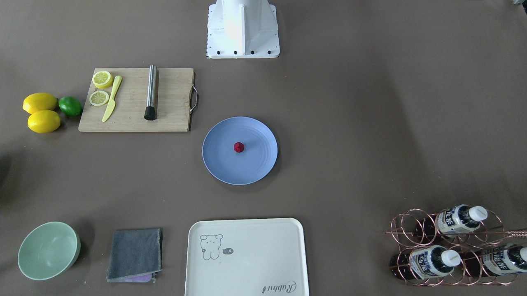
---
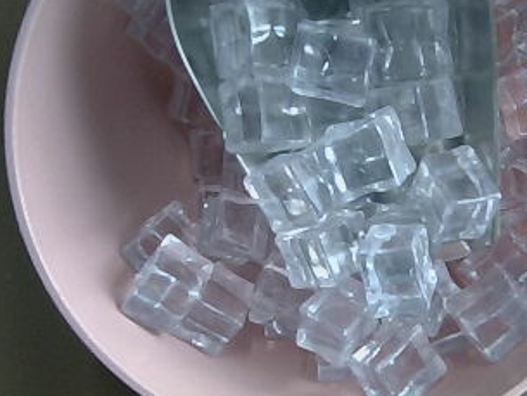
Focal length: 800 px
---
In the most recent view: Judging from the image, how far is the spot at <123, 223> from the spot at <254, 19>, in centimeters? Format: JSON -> {"answer_cm": 9.5}
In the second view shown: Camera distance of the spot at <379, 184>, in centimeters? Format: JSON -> {"answer_cm": 24.8}
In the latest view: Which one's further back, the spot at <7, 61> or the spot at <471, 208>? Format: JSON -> {"answer": "spot at <7, 61>"}
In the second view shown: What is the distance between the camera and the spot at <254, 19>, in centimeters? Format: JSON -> {"answer_cm": 26.2}
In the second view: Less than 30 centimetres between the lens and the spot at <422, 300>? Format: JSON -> {"answer": true}
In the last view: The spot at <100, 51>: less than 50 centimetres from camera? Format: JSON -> {"answer": true}
